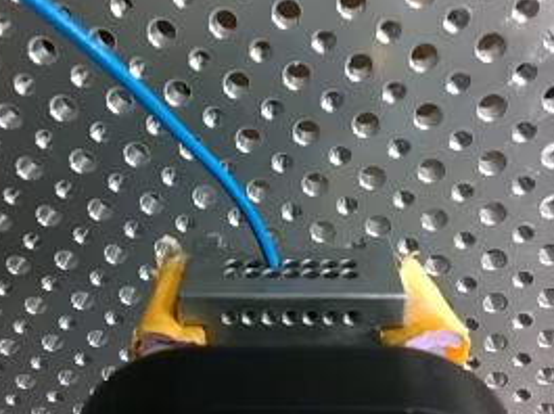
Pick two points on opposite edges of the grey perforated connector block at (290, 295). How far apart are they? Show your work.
True size ≈ 4.0 cm
Edge pixels: (180, 295), (404, 295)
Apparent size = 404 − 180 = 224 px
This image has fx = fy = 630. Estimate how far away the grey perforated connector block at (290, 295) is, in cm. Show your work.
Distance = focal length × true size ÷ apparent size = 630 × 4.0 ÷ 224 = 11.2 cm
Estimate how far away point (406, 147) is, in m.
0.215
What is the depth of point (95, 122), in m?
0.216
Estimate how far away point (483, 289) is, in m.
0.239
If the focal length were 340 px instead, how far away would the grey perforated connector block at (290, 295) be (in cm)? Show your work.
Distance = focal length × true size ÷ apparent size = 340 × 4.0 ÷ 224 = 6.1 cm
